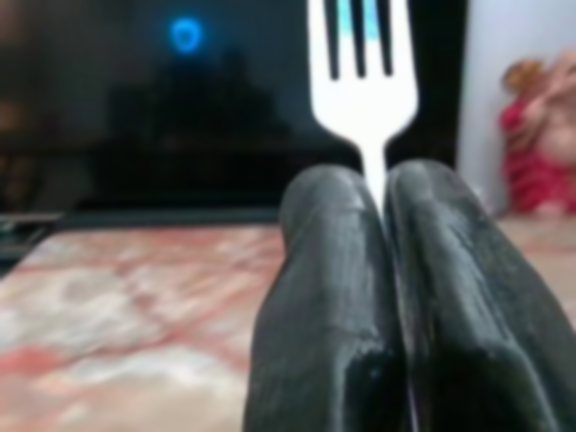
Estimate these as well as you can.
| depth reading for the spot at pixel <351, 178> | 9 centimeters |
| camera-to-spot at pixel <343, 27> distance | 12 centimeters |
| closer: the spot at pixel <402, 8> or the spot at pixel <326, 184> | the spot at pixel <326, 184> |
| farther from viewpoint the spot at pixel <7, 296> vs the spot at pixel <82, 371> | the spot at pixel <7, 296> |
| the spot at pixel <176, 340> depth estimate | 47 centimeters |
